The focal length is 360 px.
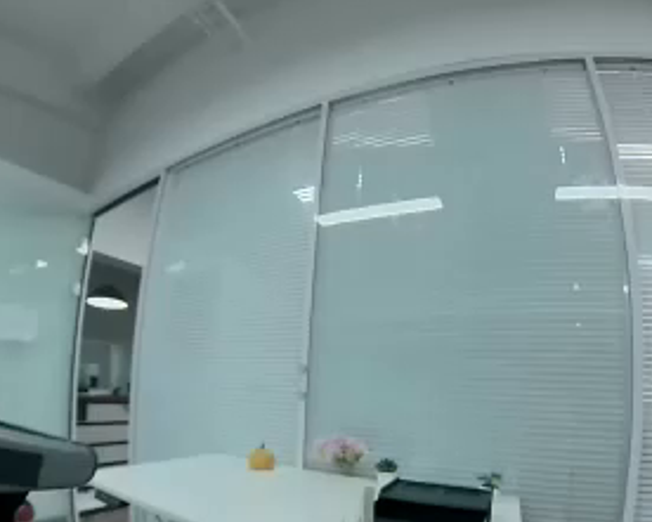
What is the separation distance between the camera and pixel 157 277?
79.61 inches

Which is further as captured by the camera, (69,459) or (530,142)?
(530,142)

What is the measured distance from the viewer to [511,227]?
1115mm

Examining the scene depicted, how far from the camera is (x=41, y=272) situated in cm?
234.1

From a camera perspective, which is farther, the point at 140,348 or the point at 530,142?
the point at 140,348

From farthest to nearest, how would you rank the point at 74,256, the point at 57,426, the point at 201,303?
the point at 74,256 > the point at 57,426 > the point at 201,303

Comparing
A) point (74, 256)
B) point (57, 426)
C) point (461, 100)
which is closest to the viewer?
point (461, 100)

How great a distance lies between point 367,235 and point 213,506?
1.050 meters

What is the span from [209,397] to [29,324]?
5.679 feet

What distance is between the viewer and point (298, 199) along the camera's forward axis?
163.3 cm

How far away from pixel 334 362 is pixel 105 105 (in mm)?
3588

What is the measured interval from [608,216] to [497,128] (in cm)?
51.1

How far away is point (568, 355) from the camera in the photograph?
87.9 cm

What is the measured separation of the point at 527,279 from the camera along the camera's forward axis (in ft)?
3.361

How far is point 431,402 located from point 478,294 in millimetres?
379

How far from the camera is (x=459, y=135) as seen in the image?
1.350 metres

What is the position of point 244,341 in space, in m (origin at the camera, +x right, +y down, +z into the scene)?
(-0.354, 0.332, 1.497)

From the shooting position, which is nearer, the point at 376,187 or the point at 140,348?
the point at 376,187

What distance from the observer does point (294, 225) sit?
1584 mm

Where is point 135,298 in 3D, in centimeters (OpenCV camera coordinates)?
(-136.9, 20.8, 245.2)

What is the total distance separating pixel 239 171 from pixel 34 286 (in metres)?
1.766

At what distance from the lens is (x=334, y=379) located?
1.220 metres

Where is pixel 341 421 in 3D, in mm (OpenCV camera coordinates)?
(51, 549, 1142)
